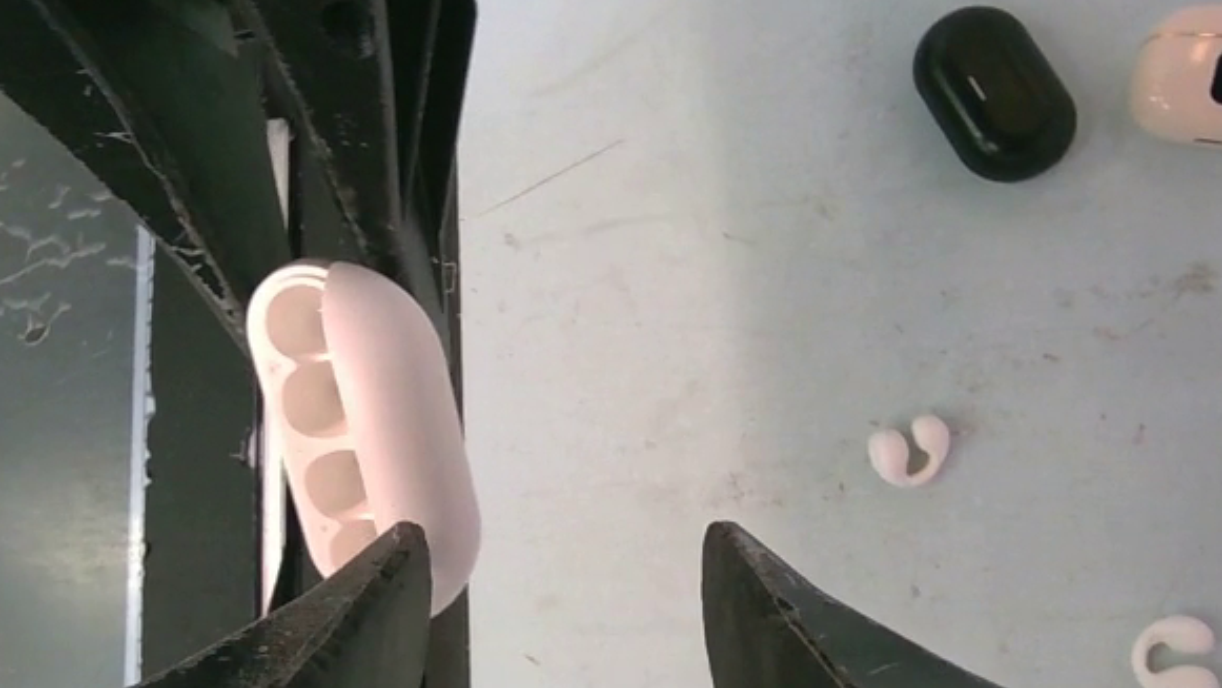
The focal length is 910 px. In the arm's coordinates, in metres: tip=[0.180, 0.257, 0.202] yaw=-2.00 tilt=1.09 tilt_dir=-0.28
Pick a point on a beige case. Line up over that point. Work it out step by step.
Beige case: at (1174, 110)
Where the gripper would land: (715, 574)
Offset right in the image ≈ 0.159 m
Offset up in the image ≈ 0.148 m
Image right, in the arm's axes = (cos(yaw), sin(yaw)) = (cos(-2.00), sin(-2.00)) = (-0.416, -0.909)
Image up, in the arm's axes = (-sin(yaw), cos(yaw)) = (0.909, -0.416)
Move = offset right × image right + offset up × image up = 0.159 × (-0.416, -0.909) + 0.148 × (0.909, -0.416) = (0.068, -0.206) m
Goal = tip + move = (0.180, 0.257) + (0.068, -0.206) = (0.248, 0.051) m
Length of the move = √(0.068² + (-0.206)²) = 0.217 m
Lined up already (within 0.02 m)? 0.217 ≥ 0.02, so no
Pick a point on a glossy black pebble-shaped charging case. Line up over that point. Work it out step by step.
Glossy black pebble-shaped charging case: at (995, 95)
Where the gripper would land: (715, 574)
Offset right in the image ≈ 0.104 m
Offset up in the image ≈ 0.159 m
Image right, in the arm's axes = (cos(yaw), sin(yaw)) = (cos(-2.00), sin(-2.00)) = (-0.416, -0.909)
Image up, in the arm's axes = (-sin(yaw), cos(yaw)) = (0.909, -0.416)
Move = offset right × image right + offset up × image up = 0.104 × (-0.416, -0.909) + 0.159 × (0.909, -0.416) = (0.101, -0.161) m
Goal = tip + move = (0.180, 0.257) + (0.101, -0.161) = (0.281, 0.096) m
Length of the move = √(0.101² + (-0.161)²) = 0.190 m
Lined up already (within 0.02 m)? 0.190 ≥ 0.02, so no
